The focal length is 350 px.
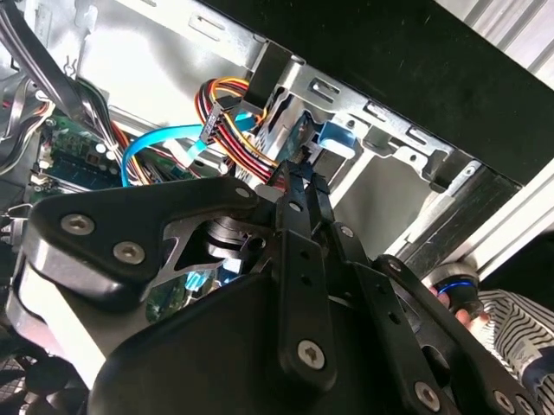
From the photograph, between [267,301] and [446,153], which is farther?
[446,153]

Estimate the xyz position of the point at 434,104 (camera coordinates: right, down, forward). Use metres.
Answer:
(0.060, -0.038, 0.129)

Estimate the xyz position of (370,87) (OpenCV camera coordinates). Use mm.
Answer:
(35, -43, 124)

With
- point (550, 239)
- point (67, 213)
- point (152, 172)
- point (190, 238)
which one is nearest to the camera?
point (67, 213)

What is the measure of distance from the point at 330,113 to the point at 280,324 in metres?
0.10

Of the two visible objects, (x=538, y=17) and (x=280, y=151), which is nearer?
(x=280, y=151)

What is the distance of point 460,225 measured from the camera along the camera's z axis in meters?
0.17

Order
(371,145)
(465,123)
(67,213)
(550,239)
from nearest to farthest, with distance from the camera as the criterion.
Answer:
(67,213) → (465,123) → (371,145) → (550,239)

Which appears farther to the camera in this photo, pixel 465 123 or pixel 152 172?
pixel 152 172

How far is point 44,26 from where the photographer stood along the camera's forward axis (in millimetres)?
205

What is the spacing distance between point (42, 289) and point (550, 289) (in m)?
0.87

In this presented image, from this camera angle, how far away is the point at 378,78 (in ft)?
0.40

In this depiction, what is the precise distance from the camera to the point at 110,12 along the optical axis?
0.836 feet

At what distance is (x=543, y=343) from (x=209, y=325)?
0.79 meters

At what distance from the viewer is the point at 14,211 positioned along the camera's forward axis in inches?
11.87

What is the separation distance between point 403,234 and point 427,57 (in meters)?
0.09

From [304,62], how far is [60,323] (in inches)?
4.19

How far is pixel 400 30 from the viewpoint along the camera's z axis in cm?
11.3

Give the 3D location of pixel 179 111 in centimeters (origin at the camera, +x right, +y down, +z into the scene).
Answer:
(-8.4, -8.3, 30.2)

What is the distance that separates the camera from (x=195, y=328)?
0.07m

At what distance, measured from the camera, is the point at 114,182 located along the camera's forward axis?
0.30 metres

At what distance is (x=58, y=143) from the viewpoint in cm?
29.3

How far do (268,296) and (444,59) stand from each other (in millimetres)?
103
